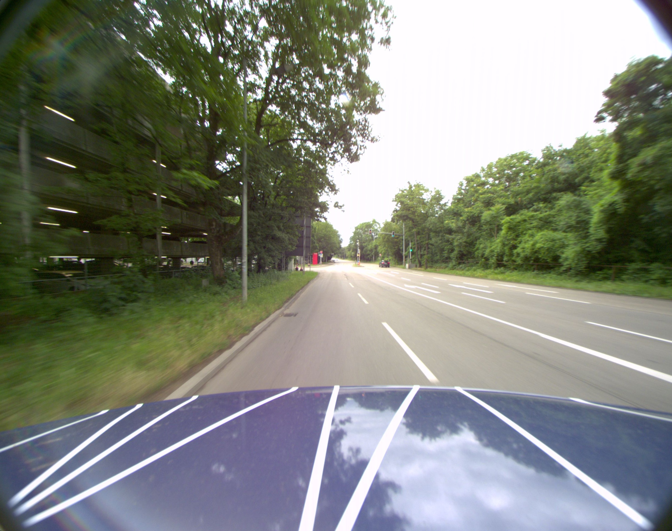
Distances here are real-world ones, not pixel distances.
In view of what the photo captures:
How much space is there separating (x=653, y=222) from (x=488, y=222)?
1356 cm

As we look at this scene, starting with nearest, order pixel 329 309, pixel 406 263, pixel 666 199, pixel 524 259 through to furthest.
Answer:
pixel 329 309
pixel 666 199
pixel 524 259
pixel 406 263

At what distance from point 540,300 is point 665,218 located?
25.1 feet

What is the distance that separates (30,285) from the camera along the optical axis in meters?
4.65

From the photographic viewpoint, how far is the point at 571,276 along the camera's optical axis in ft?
49.2

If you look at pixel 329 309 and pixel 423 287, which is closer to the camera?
pixel 329 309

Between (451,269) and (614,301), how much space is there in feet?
65.5

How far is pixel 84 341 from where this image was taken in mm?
4356

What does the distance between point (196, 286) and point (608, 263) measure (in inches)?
999

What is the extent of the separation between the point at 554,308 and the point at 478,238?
69.5ft

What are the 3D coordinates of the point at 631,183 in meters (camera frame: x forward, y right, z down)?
(10.87, 13.54, -3.87)

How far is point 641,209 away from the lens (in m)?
11.4

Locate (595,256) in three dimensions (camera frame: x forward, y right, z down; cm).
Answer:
(1368, 1498, -66)

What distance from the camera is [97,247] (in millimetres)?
13692

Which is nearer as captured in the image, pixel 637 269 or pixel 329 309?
pixel 329 309

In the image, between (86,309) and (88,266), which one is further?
(88,266)

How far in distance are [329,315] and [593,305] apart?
30.1 ft

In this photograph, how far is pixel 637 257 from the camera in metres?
11.8

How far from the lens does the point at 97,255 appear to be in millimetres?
13705

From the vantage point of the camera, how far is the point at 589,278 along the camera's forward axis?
13.8 m

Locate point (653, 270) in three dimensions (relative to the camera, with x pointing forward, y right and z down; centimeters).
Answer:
(1120, 1500, 12)

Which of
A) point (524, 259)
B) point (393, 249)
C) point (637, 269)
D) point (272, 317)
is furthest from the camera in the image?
point (393, 249)

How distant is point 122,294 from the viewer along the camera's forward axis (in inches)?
338
